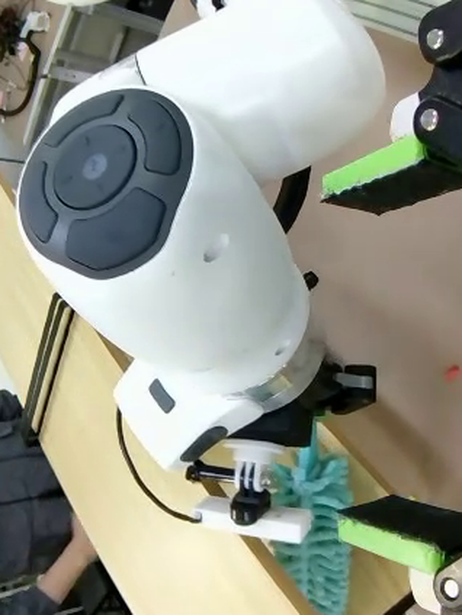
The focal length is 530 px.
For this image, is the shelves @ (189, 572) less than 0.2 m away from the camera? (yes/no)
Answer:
no
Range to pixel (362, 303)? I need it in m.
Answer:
0.666 m
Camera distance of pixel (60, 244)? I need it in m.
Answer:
0.165 m
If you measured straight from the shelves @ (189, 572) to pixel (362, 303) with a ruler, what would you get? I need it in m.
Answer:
0.405 m
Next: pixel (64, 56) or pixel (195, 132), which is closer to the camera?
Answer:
pixel (195, 132)
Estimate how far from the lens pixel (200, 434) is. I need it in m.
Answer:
0.277 m
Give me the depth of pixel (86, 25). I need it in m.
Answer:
2.989 m
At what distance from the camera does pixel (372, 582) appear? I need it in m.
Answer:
0.459 m
